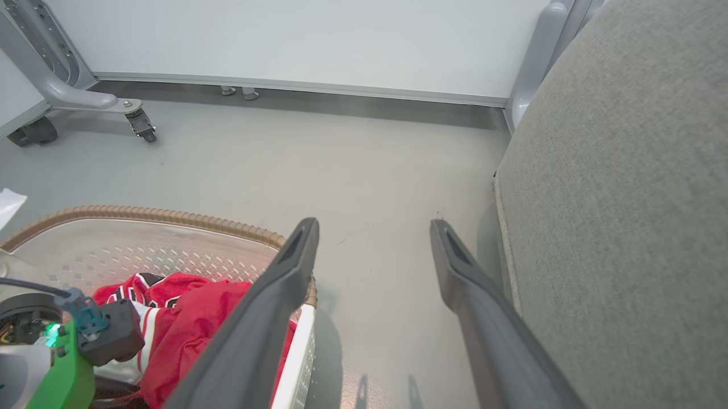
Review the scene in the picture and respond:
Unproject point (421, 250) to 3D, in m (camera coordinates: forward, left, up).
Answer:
(0.394, -0.082, -0.068)

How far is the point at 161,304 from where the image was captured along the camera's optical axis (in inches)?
10.67

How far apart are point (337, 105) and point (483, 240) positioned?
0.442 m

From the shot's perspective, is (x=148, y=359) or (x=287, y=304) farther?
(x=148, y=359)

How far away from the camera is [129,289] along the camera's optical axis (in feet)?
0.922

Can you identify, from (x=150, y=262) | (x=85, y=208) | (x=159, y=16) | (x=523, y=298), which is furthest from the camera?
(x=159, y=16)

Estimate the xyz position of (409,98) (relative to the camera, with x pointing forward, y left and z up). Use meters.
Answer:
(0.552, -0.092, 0.207)

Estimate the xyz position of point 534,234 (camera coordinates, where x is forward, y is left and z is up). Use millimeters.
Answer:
(211, -131, -24)

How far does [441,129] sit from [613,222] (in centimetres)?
47.7

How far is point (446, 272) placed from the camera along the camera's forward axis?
8.8 cm

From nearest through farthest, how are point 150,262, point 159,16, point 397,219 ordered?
1. point 150,262
2. point 397,219
3. point 159,16

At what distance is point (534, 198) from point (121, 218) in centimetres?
36.4

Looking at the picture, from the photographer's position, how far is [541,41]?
433 mm

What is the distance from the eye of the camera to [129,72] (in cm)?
61.0

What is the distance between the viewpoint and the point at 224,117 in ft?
2.050

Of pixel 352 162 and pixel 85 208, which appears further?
pixel 352 162

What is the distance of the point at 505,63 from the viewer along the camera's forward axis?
1.566 ft

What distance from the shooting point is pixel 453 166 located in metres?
0.510

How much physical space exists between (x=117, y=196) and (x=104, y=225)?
0.925 feet

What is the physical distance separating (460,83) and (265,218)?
1.385ft

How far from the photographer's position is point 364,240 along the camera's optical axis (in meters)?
0.407

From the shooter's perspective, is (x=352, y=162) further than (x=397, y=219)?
Yes

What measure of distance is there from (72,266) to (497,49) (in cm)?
64.0
